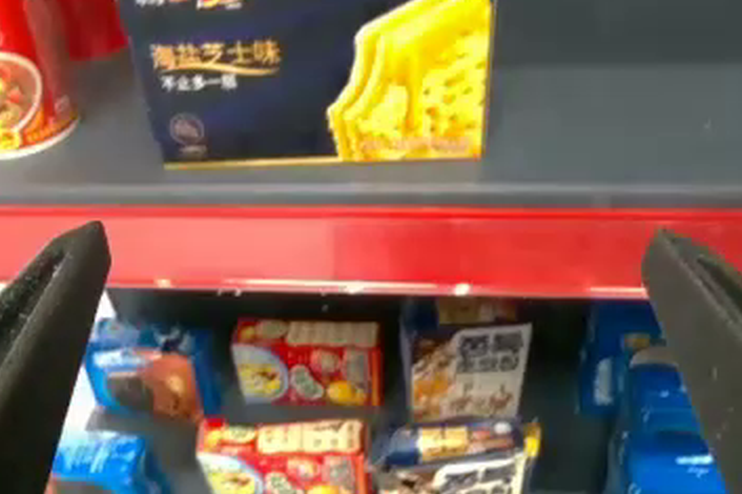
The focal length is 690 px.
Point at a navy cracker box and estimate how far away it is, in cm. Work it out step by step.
Location: (310, 24)
Edge pixels: (130, 48), (493, 32)
Size in the image = √((493 - 130)² + (48 - 32)²) = 363 px
Real size ≈ 15.9 cm
Depth = focal length × real size / size in the image = 690 × 15.9 / 363 = 30.2 cm
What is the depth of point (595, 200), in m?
0.304
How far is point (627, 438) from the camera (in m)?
0.533
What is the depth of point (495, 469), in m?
0.500
